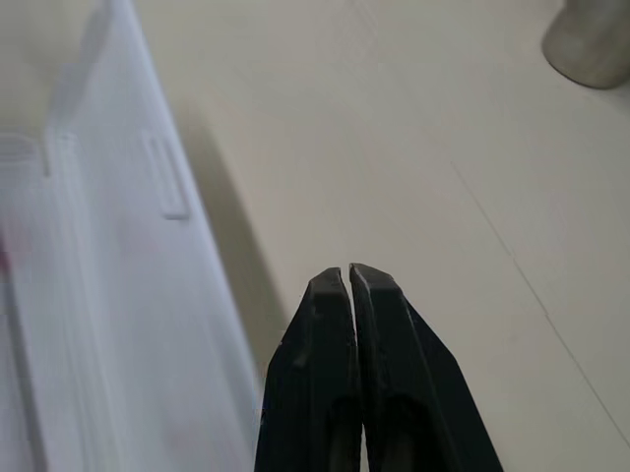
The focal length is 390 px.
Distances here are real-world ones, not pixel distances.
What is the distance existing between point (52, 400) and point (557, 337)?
23.6 cm

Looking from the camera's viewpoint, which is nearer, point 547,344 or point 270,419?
point 270,419

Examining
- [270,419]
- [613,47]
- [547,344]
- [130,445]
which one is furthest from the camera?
[613,47]

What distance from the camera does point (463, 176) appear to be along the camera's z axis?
0.237 metres

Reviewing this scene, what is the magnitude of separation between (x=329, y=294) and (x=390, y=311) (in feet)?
0.043

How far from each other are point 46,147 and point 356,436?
0.211 meters

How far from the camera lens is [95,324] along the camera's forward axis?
0.539 ft

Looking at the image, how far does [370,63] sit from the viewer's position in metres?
0.268

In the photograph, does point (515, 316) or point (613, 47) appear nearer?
point (515, 316)

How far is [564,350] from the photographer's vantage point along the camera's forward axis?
0.648 feet

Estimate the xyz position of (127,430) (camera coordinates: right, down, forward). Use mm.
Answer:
(-71, 76, 150)

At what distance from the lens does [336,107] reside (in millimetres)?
245

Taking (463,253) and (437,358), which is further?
(463,253)

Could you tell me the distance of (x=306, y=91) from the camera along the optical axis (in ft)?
0.810

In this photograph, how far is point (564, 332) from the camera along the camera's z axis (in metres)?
0.202

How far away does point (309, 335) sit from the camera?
2.72 inches

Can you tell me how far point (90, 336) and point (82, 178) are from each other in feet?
0.248

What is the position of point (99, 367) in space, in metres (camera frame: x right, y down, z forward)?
(-0.087, 0.054, 0.159)

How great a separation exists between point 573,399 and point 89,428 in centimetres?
21.9

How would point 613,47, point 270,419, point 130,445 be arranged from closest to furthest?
point 270,419, point 130,445, point 613,47

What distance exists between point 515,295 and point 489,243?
31mm

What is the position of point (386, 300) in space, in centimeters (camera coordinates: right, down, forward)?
(1.5, 1.2, 7.5)

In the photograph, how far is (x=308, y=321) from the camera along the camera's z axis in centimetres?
7.3
